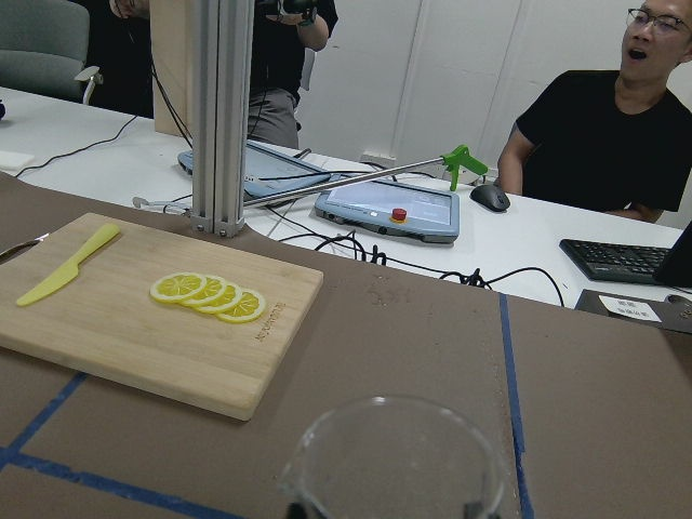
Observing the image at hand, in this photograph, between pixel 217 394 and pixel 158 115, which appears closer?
pixel 217 394

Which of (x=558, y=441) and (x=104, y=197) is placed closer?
(x=558, y=441)

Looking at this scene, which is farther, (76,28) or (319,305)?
(76,28)

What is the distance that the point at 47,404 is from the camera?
0.42 metres

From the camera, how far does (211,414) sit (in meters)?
0.43

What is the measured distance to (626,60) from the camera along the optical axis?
1.33 meters

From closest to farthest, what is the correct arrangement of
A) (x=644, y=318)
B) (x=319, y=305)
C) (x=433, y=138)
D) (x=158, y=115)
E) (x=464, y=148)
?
(x=319, y=305)
(x=644, y=318)
(x=464, y=148)
(x=158, y=115)
(x=433, y=138)

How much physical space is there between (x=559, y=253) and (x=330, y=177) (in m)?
0.52

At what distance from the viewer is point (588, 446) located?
0.47m

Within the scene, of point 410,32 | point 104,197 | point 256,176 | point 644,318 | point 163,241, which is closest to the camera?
point 163,241

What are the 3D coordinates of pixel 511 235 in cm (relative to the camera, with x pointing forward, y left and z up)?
(109.1, -35.9, 4.9)

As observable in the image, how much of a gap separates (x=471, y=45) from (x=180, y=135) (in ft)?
5.01

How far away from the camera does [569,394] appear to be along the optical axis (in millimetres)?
525

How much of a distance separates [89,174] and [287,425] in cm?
84.6

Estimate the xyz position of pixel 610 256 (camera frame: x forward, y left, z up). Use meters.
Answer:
(1.024, -0.539, 0.002)

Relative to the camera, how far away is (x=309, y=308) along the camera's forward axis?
1.894 ft

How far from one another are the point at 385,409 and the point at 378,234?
70.9 cm

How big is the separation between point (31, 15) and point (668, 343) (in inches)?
108.90

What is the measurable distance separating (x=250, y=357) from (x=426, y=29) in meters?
2.18

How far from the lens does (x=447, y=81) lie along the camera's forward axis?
236.6 centimetres

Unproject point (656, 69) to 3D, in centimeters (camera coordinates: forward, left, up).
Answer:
(130.1, -80.9, 49.2)

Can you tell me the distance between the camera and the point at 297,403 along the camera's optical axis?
459 millimetres

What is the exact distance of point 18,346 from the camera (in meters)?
0.46
